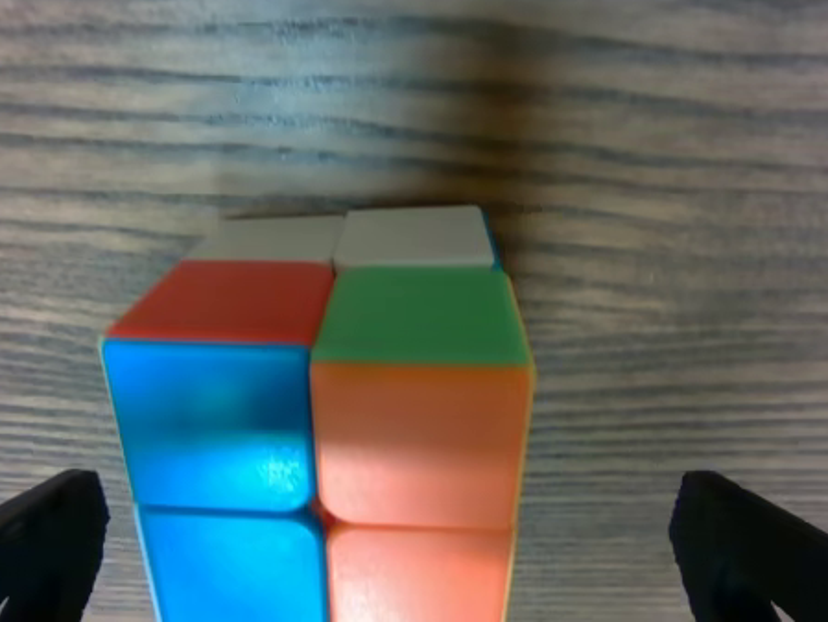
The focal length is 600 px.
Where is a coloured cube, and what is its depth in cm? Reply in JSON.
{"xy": [235, 565], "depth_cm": 8.0}
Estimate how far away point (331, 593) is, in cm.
8.2
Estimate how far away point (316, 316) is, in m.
0.07
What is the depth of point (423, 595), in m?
0.08
